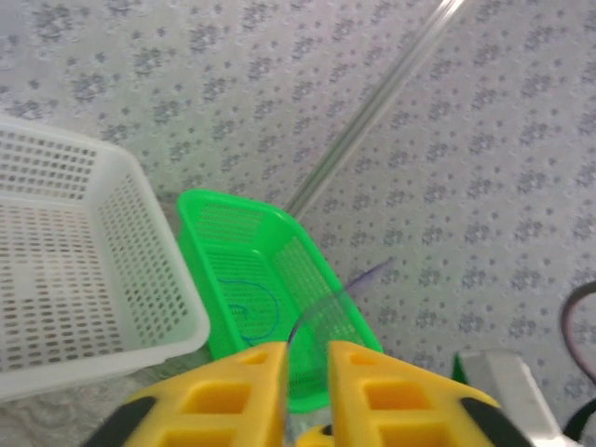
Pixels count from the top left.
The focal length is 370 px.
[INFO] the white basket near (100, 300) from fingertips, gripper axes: left 25.5 cm / down 20.6 cm / forward 29.2 cm
